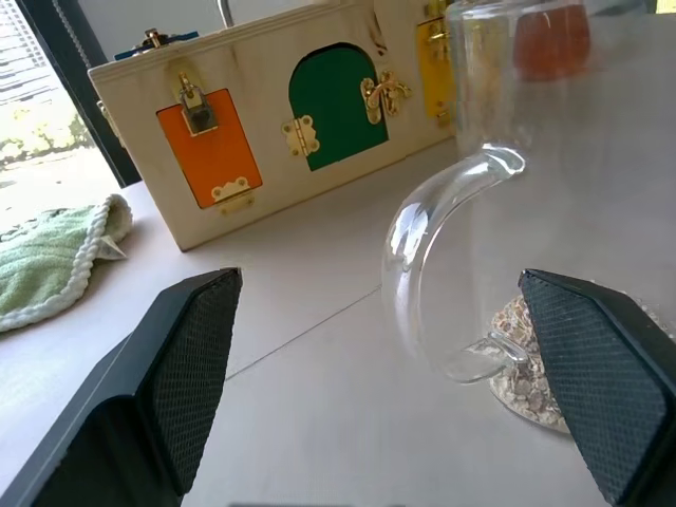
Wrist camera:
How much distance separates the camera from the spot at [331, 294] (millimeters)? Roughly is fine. 220
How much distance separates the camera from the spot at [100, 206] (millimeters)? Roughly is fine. 335
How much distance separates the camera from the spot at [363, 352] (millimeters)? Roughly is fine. 181
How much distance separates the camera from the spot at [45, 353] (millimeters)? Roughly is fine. 240
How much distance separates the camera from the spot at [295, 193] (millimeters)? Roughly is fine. 315
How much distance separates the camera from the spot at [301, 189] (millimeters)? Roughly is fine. 316
